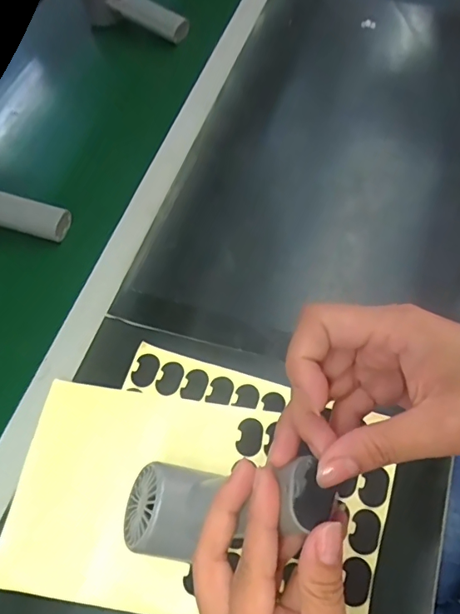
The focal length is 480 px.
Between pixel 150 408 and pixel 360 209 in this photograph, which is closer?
pixel 150 408

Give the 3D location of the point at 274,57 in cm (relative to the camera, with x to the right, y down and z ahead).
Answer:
(5.5, -30.4, 59.8)

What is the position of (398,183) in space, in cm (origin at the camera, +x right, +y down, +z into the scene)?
(16.7, -12.2, 47.6)

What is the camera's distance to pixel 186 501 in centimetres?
28.5

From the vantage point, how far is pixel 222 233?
469mm

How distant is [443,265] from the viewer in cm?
43.6

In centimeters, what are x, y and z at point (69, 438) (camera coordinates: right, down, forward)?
(-12.4, 10.2, 36.6)

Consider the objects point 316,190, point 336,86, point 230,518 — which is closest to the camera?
point 230,518

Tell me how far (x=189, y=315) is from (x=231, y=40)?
1.204ft

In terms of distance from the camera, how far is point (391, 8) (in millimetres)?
597

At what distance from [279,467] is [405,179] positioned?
363mm

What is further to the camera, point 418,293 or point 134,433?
point 418,293

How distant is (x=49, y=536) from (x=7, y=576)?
0.114ft

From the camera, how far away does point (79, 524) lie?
340 millimetres

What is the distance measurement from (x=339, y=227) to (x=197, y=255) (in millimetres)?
137

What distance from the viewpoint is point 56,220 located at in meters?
0.462

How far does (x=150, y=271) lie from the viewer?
44.0 cm

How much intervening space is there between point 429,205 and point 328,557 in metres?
0.371

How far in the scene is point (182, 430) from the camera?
14.55 inches

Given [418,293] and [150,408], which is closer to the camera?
[150,408]

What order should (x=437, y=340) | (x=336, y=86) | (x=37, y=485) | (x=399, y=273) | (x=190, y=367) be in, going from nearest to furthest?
(x=437, y=340), (x=37, y=485), (x=190, y=367), (x=399, y=273), (x=336, y=86)

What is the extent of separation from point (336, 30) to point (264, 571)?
62.4 centimetres

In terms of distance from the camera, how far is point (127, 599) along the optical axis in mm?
315
